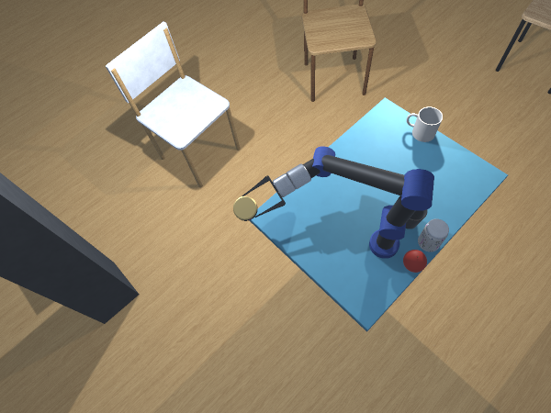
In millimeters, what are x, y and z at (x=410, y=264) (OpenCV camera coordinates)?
(440, 191, 1303)

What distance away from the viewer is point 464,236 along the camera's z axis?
7.723 ft

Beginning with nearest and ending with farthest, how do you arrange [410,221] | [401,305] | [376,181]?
1. [376,181]
2. [410,221]
3. [401,305]

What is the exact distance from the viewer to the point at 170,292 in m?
2.331

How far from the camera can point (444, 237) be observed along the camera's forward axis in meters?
1.272

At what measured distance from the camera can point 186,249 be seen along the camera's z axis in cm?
245.2

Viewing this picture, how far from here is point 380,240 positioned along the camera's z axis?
4.340ft

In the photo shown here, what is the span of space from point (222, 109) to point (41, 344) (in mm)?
1699

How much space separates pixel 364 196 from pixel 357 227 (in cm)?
12.9

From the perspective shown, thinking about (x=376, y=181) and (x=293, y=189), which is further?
(x=293, y=189)

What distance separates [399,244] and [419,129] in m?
0.489

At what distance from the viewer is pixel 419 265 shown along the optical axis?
129.4cm

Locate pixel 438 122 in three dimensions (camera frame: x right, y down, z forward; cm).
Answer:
(63.8, -32.9, 155.4)

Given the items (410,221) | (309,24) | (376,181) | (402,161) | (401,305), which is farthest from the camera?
(309,24)

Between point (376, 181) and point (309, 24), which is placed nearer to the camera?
point (376, 181)

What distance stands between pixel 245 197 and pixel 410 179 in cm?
58.4

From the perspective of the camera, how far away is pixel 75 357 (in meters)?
2.198

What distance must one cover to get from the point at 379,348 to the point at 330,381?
31.3 centimetres

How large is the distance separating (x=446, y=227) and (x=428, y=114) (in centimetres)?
52.1

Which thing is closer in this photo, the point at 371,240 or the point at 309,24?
the point at 371,240

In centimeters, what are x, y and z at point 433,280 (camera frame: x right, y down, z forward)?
(89.2, 41.6, 224.7)

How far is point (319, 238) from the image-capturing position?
4.698 ft

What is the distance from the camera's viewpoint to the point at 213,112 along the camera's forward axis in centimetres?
235.0
